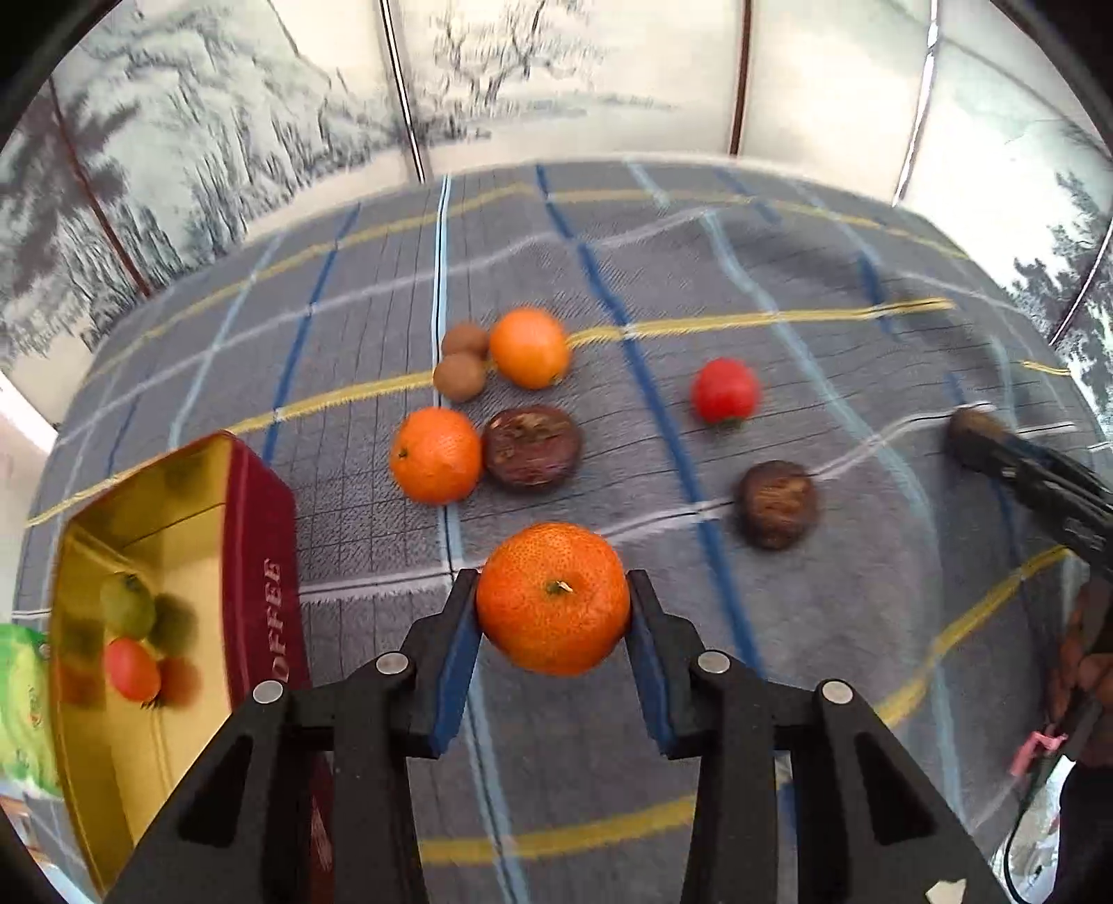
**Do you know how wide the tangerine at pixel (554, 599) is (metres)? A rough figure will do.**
The tangerine at pixel (554, 599): about 0.04 metres.

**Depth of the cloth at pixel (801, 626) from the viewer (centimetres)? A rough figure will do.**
About 14 centimetres.

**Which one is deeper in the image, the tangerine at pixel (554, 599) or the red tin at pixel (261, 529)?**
Looks like the red tin.

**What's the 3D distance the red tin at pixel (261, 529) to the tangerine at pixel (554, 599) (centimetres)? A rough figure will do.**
They're about 13 centimetres apart.

